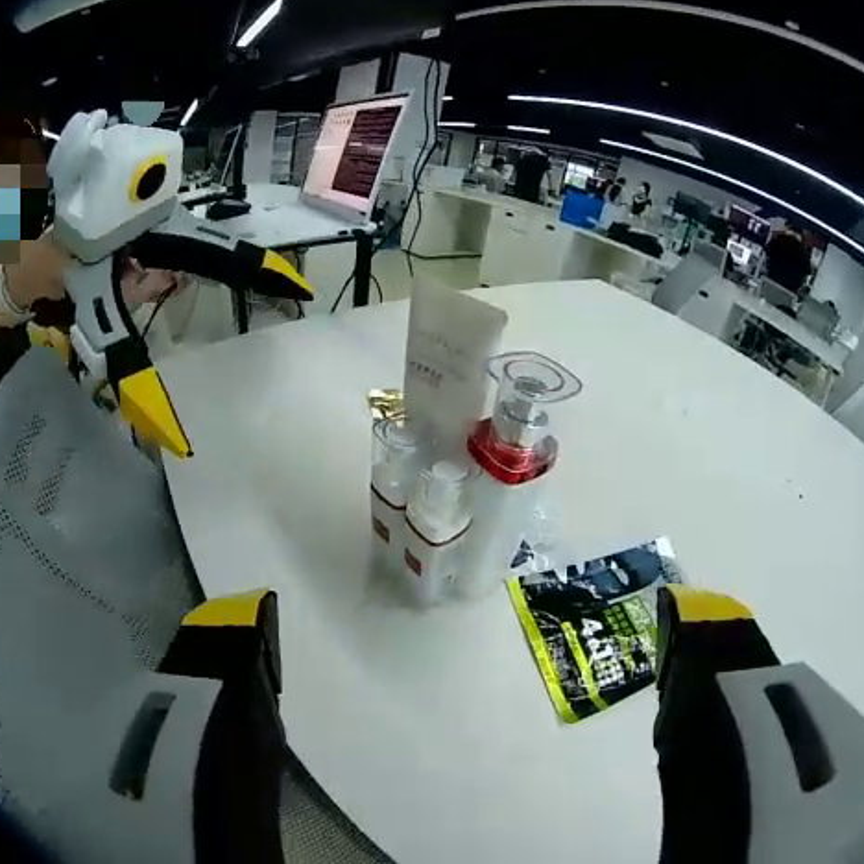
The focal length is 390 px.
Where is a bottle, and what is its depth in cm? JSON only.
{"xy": [434, 517], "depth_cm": 18.5}
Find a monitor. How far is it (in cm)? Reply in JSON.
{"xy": [357, 130], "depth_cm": 54.2}
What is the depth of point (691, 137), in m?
3.525
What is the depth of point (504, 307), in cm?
72.4
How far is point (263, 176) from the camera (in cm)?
385.6
